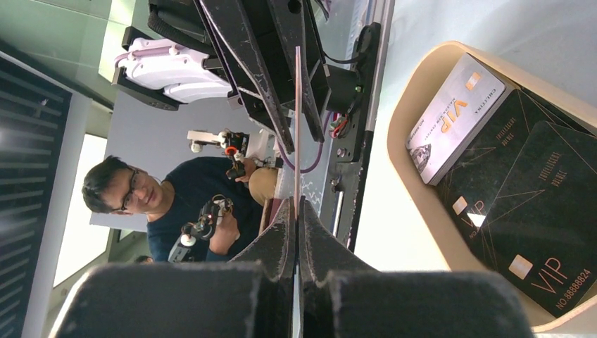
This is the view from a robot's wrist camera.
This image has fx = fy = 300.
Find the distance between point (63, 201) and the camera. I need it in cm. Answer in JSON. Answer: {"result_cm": 310.9}
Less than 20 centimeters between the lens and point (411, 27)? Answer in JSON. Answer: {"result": false}
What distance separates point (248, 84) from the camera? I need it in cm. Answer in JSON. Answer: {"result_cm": 20.8}
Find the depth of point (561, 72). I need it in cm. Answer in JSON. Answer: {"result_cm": 17.5}
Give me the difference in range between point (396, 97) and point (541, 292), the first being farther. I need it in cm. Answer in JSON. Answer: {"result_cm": 19.8}
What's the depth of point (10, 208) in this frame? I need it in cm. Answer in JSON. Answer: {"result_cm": 268.1}
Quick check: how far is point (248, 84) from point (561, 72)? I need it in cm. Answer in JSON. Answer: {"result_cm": 19.1}
